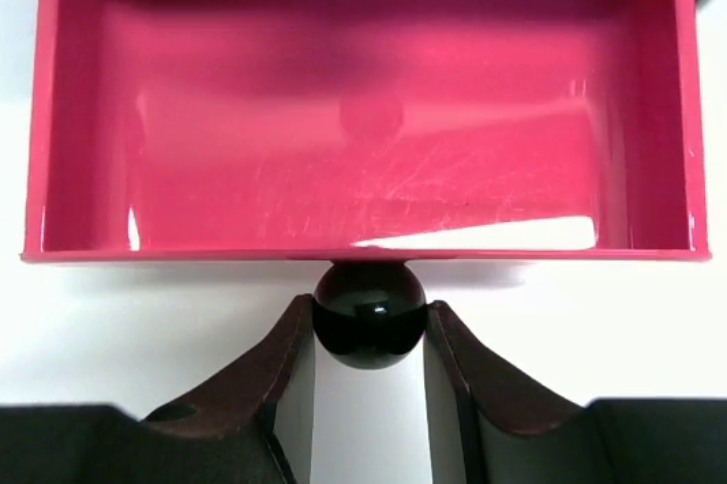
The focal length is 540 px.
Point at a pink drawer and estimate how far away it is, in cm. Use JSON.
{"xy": [347, 147], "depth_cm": 16.2}
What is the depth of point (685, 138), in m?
0.142
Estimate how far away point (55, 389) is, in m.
0.217
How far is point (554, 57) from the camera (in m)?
0.167
